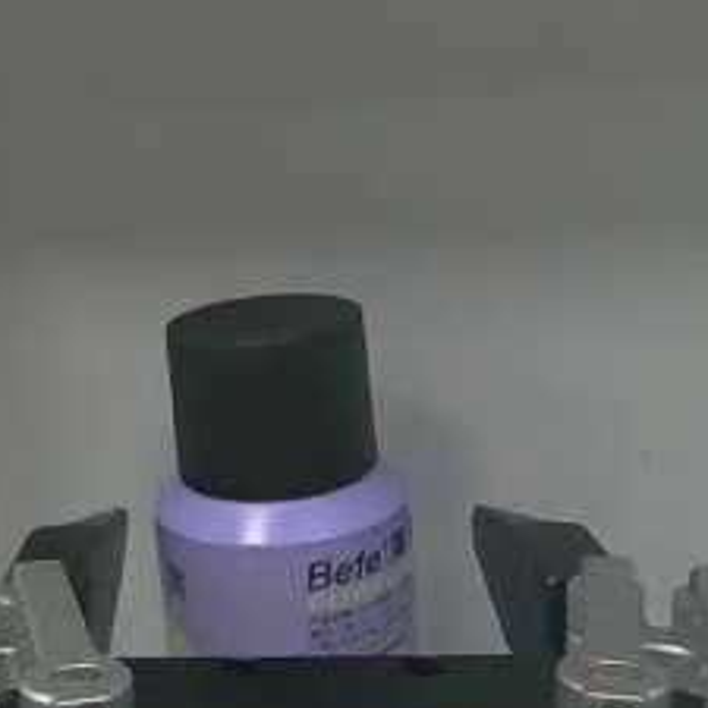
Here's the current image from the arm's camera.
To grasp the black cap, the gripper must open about 3.1 cm.
